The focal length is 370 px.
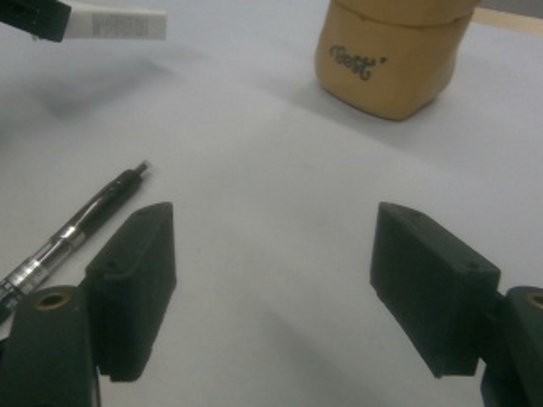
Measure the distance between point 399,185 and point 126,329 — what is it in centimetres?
16.4

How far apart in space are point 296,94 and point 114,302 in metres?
0.220

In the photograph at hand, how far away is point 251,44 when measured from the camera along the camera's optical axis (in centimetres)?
31.4

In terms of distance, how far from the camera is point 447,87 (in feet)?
0.862

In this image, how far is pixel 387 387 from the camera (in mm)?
131

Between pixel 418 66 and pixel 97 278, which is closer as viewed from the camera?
pixel 97 278

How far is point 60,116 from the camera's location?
245 millimetres

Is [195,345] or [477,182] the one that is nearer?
[195,345]

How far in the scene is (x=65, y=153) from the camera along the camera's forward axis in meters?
0.218

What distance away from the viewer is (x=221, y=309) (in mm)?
150

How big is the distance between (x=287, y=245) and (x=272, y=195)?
3.2cm

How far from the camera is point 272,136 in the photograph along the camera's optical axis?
0.744 ft

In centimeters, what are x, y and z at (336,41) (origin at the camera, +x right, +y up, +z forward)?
(3.8, 9.7, 22.3)

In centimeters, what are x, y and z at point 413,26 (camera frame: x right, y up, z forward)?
(7.1, 9.0, 19.1)

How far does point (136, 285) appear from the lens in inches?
2.64

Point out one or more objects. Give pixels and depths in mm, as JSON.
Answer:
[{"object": "pen", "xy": [70, 246], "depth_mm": 163}]

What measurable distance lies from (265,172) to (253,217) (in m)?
0.034

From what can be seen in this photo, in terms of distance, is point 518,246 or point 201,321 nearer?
point 201,321
